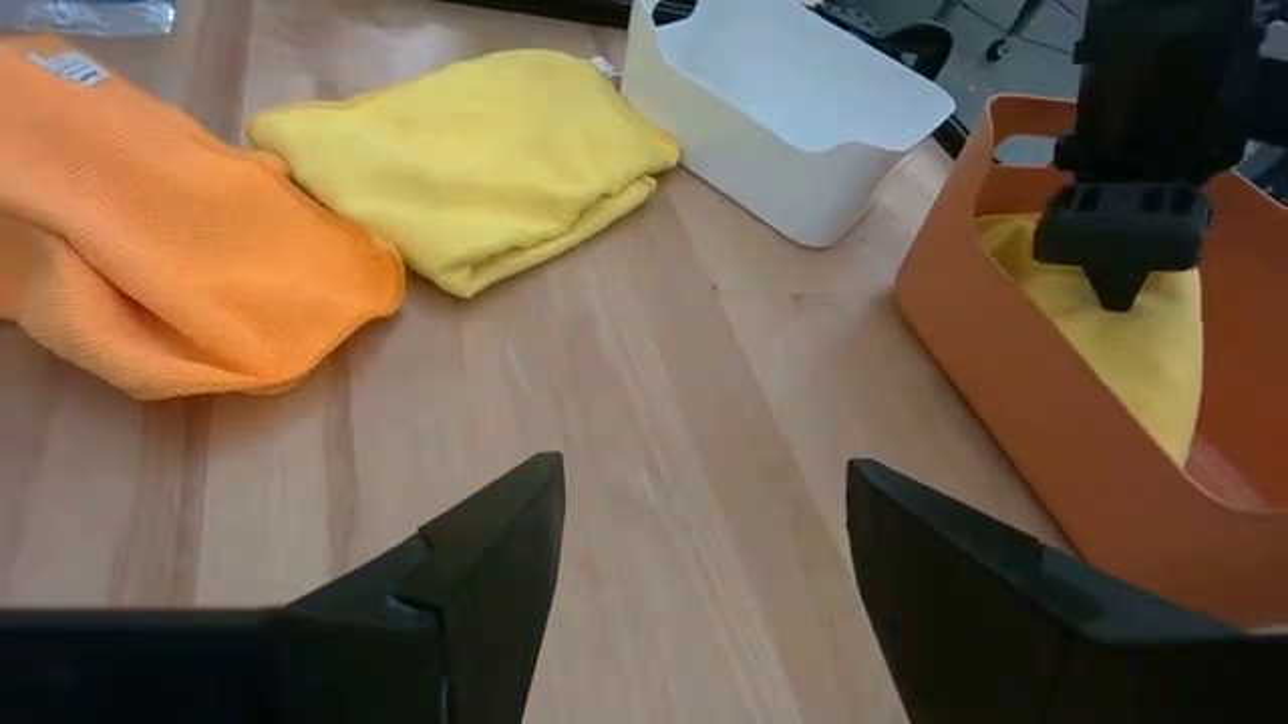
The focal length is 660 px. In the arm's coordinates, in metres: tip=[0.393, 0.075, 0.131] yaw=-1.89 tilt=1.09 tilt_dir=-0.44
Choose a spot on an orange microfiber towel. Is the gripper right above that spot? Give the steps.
Orange microfiber towel: at (190, 280)
Spot straight below the gripper: (586, 699)
Offset right in the image ≈ -0.164 m
Offset up in the image ≈ 0.128 m
Image right, in the arm's axes = (cos(yaw), sin(yaw)) = (cos(-1.89), sin(-1.89)) = (-0.314, -0.949)
Image up, in the arm's axes = (-sin(yaw), cos(yaw)) = (0.949, -0.314)
Move = offset right × image right + offset up × image up = -0.164 × (-0.314, -0.949) + 0.128 × (0.949, -0.314) = (0.173, 0.115) m
New position = tip + move = (0.393, 0.075) + (0.173, 0.115) = (0.566, 0.190) m
Distance to move = √(0.173² + 0.115²) = 0.208 m
Lined up (within 0.02 m)? 0.208 ≥ 0.02, so no
